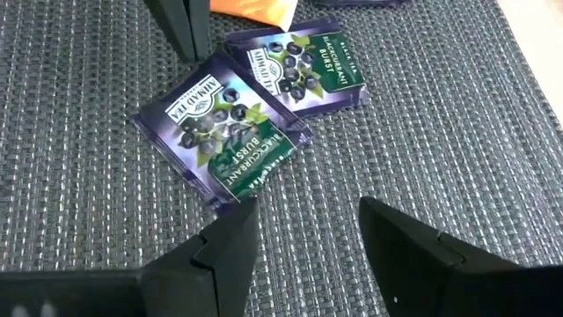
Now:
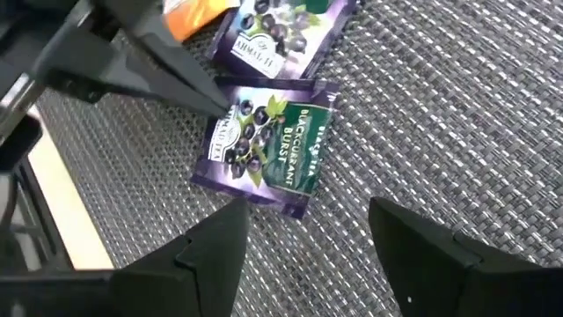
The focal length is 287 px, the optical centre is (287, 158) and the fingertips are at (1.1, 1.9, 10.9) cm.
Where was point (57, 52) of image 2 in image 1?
out of view
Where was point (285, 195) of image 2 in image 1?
[218, 190]
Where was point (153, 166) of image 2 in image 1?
[98, 77]
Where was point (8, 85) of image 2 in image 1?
out of view
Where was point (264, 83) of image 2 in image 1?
[257, 88]
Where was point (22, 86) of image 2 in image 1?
out of view
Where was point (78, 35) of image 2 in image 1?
out of view
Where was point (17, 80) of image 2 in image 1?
out of view
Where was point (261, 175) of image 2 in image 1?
[208, 159]
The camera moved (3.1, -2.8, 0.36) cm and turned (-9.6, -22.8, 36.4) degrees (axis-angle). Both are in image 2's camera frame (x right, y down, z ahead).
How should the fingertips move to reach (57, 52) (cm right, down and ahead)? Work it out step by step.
Same point in image 1: out of view, so can't triangulate
Depth by eye ~ 13.0 cm
Right of the camera ~ -10.6 cm
Down from the camera ~ -4.9 cm
From the fingertips = (right, down, depth) - fingertips = (-10.6, -4.9, 13.0) - (1.1, 1.9, 10.9) = (-11.7, -6.8, 2.1) cm
Would closing now pinch that exact spot? no
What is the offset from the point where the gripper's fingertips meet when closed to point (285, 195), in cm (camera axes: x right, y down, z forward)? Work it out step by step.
Same point in image 1: (218, 190)
Lens distortion: small
With the camera's turn undone = (218, 190) rotated by (9.6, 22.8, -36.4) degrees = (344, 143)
Disparity in x = 344 - 285 = 59 px
Pixels from centre = 344 - 287 = 57 px
Depth = (focal length * move right - pixels from centre * move ahead) / disparity = (287 * 3.1 - 57 * 0.36) / 59 = (889.7 - 20.52) / 59 = 869.18 / 59 = 14.7 cm
Right of the camera = (x - centre x) * depth / focal length = (285 - 287) * 14.7 / 287 = -0.1 cm
Down from the camera = (y - centre y) * depth / focal length = (195 - 158) * 14.7 / 287 = 1.9 cm
From the fingertips = (right, down, depth) - fingertips = (-0.1, 1.9, 14.7) - (1.1, 1.9, 10.9) = (-1.2, 0.0, 3.8) cm
Would closing now pinch that exact spot? no
